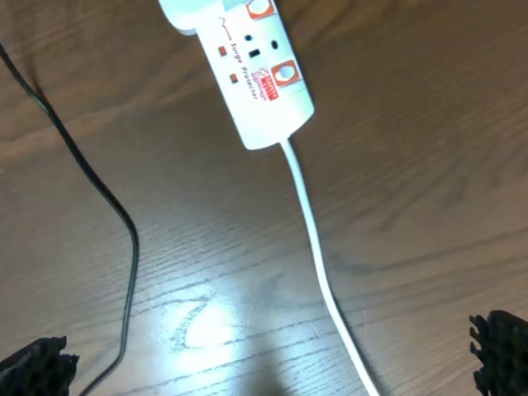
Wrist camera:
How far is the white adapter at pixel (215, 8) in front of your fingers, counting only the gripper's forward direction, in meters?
0.25
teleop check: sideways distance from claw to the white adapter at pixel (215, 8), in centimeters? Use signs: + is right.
-3
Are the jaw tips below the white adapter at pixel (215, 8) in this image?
yes
